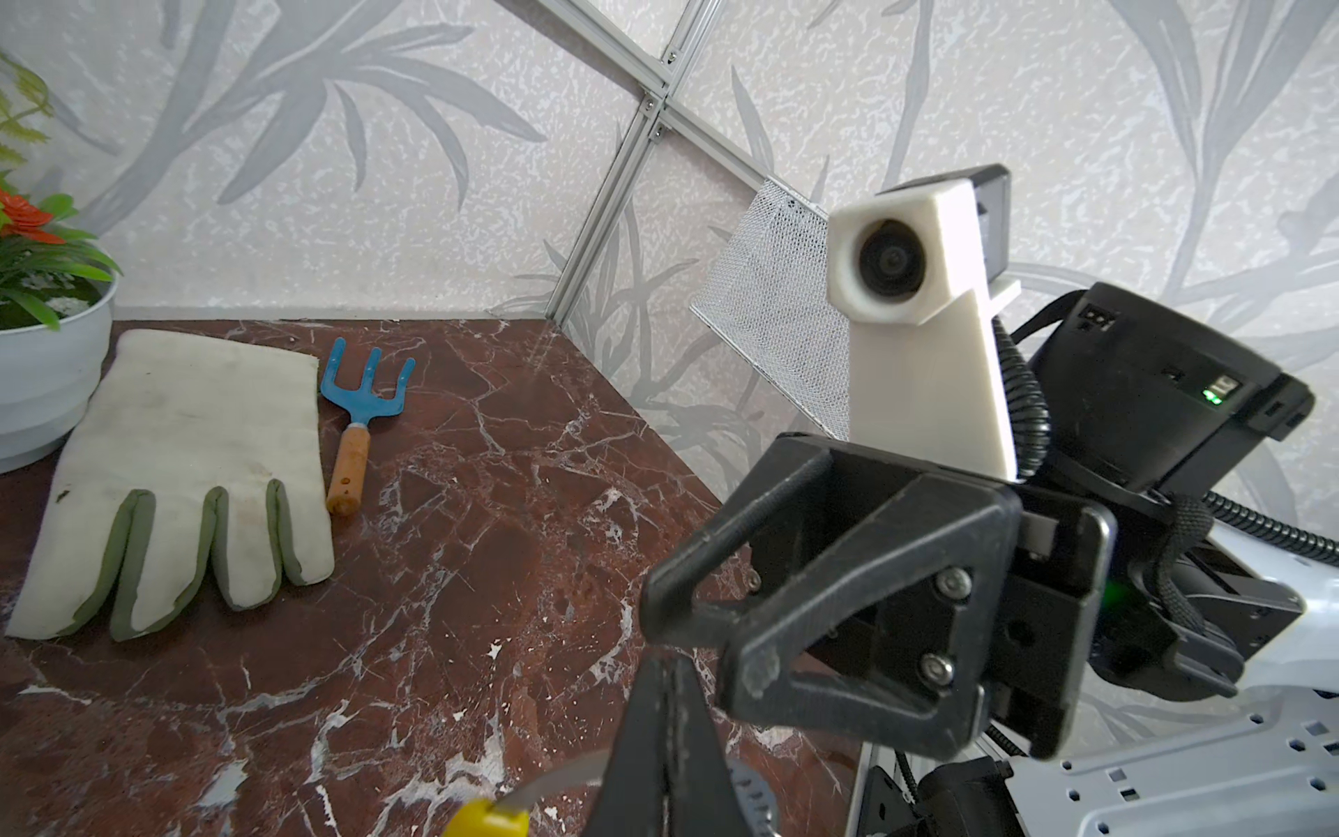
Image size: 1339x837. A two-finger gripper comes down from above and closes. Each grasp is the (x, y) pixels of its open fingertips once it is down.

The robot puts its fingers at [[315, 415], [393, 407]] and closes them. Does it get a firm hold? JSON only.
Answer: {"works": false, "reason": "finger_hits_object"}

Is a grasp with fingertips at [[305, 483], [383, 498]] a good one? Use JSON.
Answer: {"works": false, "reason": "off_balance"}

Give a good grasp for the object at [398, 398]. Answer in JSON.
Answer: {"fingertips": [[324, 386], [388, 435]]}

